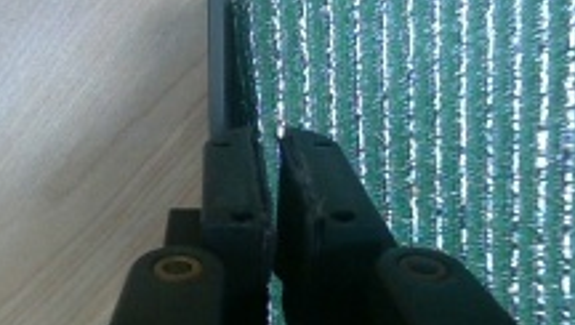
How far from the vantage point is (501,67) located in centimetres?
12.9

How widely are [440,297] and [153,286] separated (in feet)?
0.110

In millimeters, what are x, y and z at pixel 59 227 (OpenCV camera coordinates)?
(-66, 19, 160)

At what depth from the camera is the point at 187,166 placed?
0.159 metres

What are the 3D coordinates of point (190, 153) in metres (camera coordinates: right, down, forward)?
(-0.027, -0.003, 0.159)

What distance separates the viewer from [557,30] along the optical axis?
12.6 cm

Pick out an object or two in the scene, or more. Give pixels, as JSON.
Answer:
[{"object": "green-and-silver mesh cloth", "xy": [432, 107]}]

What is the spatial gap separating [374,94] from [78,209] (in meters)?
0.088

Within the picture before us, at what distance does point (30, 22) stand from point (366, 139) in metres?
0.095

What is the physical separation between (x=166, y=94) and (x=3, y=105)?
0.046 m

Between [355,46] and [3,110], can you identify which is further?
[3,110]

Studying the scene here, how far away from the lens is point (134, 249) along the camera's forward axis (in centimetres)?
16.2

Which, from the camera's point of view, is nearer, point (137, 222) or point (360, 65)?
point (360, 65)

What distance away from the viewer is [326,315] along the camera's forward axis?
0.081m

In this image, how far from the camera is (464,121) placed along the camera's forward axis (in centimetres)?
13.2

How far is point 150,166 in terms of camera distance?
0.159 meters

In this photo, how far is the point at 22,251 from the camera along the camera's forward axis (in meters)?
0.161

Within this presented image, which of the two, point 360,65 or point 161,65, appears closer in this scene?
point 360,65
